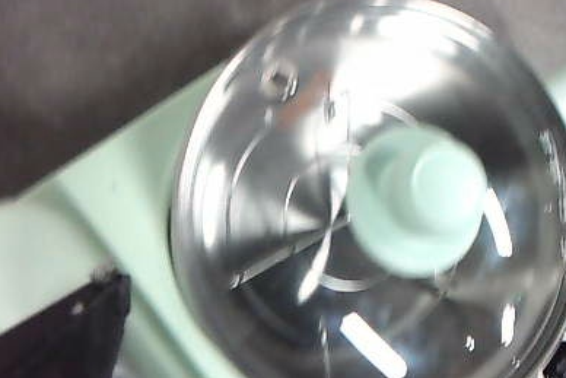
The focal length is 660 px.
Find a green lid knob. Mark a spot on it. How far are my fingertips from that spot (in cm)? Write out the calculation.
Where the fingertips would meet: at (361, 288), depth: about 12.3 cm
Green lid knob: at (415, 194), depth: about 19.9 cm
Forward = object depth - fingertip depth = 19.9 - 12.3 = 7.6 cm
Right of the fingertips: about 1.7 cm
Down from the fingertips: about -1.0 cm
Distance = sqrt(forward^2 + right^2 + down^2) = sqrt(7.6^2 + 1.7^2 + (-1.0)^2) = 7.9 cm
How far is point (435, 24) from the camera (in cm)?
25.6
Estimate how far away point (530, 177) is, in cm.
26.6
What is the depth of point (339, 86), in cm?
25.4
